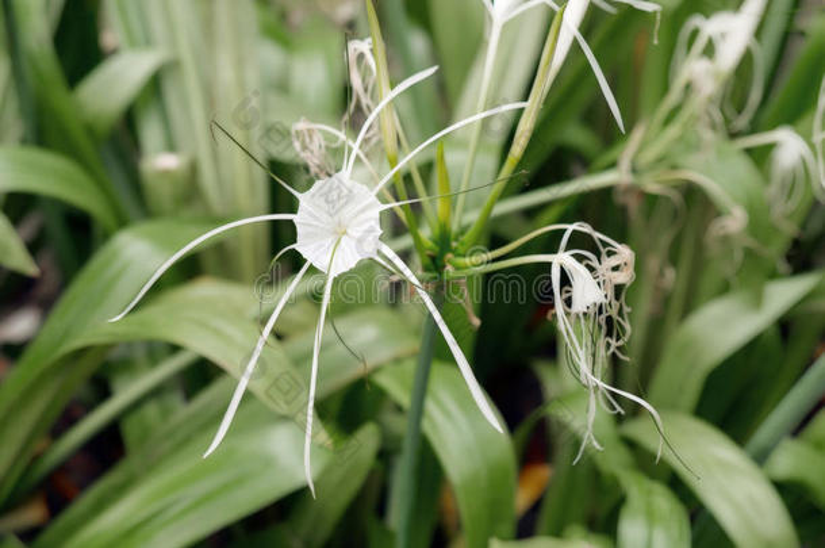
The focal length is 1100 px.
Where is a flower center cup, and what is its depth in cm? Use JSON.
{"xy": [337, 225], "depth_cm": 43.8}
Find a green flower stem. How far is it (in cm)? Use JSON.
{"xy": [518, 138], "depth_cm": 47.7}
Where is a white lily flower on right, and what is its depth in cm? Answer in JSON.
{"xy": [583, 310], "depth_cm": 45.6}
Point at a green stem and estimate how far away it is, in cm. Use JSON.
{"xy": [479, 108], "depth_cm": 48.4}
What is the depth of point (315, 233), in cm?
43.9
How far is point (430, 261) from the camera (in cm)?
49.5
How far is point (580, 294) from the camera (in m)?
0.45
